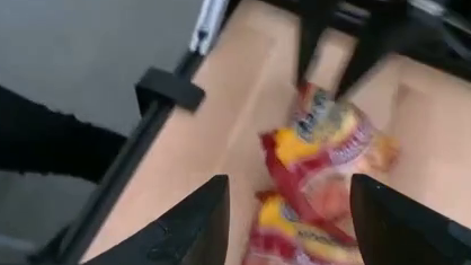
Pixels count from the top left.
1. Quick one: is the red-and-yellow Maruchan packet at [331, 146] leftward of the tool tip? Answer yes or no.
no
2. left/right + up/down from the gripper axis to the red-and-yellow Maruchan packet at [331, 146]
4.4 cm right, then 5.7 cm down
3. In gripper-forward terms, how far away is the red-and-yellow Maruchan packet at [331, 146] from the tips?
15.9 cm
